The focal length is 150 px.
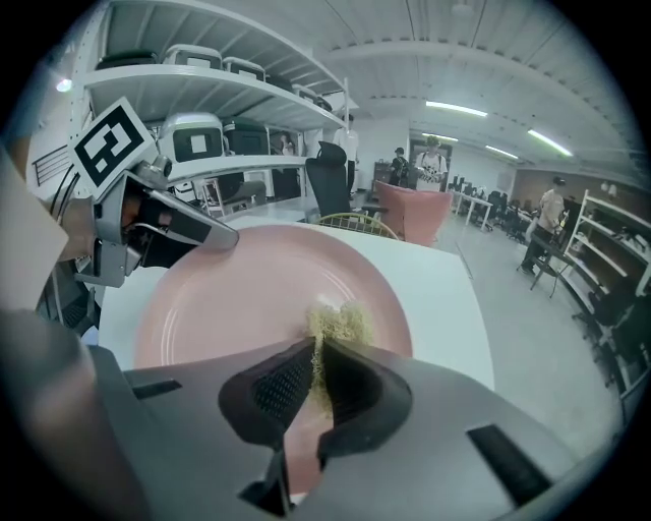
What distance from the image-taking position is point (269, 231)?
18.2cm

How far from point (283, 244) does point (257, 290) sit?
6.3 centimetres

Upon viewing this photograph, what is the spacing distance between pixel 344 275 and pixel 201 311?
0.546ft

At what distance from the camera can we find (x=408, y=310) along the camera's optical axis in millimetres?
203

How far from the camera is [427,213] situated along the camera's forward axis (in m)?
1.05

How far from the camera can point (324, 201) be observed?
1.06 meters

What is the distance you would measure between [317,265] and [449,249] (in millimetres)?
2638

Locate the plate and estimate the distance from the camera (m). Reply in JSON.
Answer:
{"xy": [234, 294], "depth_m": 0.158}

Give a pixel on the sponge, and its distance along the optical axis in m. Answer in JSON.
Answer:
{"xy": [341, 327], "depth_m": 0.119}

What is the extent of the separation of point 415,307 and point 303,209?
1.26 meters

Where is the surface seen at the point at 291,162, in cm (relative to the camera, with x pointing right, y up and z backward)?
(-19.5, 64.2, -86.2)

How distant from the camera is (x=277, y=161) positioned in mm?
770

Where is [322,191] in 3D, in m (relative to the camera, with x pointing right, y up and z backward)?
(0.005, 0.510, -1.033)

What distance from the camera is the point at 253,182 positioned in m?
1.60

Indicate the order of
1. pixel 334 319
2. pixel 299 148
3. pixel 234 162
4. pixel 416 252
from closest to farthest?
pixel 334 319, pixel 416 252, pixel 234 162, pixel 299 148

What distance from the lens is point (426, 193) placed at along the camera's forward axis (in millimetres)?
955

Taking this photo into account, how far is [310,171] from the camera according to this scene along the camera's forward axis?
91.8 centimetres

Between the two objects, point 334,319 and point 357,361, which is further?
point 334,319

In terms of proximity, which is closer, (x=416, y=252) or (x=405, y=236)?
(x=416, y=252)
